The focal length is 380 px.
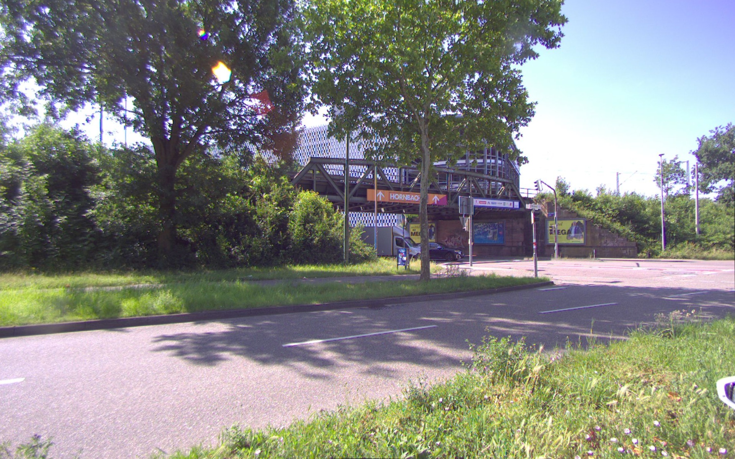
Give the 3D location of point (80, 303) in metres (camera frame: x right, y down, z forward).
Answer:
(-5.84, 1.37, 7.59)

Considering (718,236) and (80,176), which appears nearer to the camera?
(80,176)

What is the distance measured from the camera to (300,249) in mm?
21456

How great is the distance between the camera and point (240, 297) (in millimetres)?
9393

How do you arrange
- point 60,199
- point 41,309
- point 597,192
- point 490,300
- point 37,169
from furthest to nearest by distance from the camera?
point 597,192
point 37,169
point 60,199
point 490,300
point 41,309

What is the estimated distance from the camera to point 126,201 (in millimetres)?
16935

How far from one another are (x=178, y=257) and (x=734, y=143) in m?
71.9

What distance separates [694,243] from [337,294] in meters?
44.5

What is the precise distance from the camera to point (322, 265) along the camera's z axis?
19985mm

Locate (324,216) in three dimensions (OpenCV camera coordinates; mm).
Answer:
(-3275, -1084, 27026)

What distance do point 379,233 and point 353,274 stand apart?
14.2 m

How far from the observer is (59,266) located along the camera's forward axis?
53.5 ft

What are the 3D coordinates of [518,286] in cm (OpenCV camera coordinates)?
(530, 187, 1349)

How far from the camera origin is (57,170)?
20237 millimetres

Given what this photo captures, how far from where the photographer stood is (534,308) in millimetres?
8890

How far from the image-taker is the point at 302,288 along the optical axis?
38.9ft

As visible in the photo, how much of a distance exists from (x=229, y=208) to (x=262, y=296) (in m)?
11.4

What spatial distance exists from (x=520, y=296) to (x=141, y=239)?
1790cm

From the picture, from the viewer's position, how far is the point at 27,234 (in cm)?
1618

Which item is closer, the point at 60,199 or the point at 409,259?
the point at 60,199

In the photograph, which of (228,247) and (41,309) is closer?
(41,309)

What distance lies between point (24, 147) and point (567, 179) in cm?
4858

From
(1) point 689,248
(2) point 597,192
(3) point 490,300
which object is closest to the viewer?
(3) point 490,300
